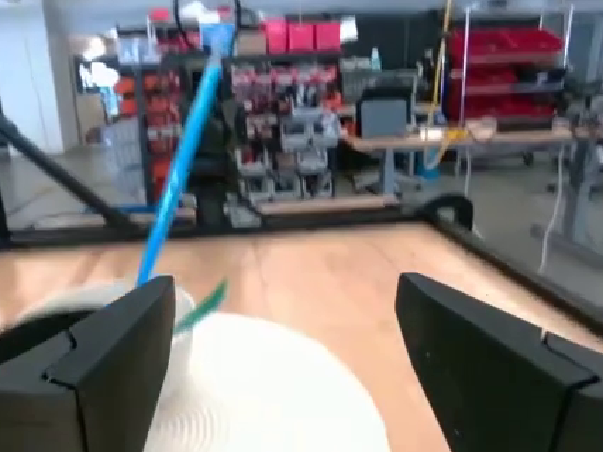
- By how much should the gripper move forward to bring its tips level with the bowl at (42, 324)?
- 11.8 cm
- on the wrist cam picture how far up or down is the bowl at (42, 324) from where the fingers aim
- 9.1 cm down
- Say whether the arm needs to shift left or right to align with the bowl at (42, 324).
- Left
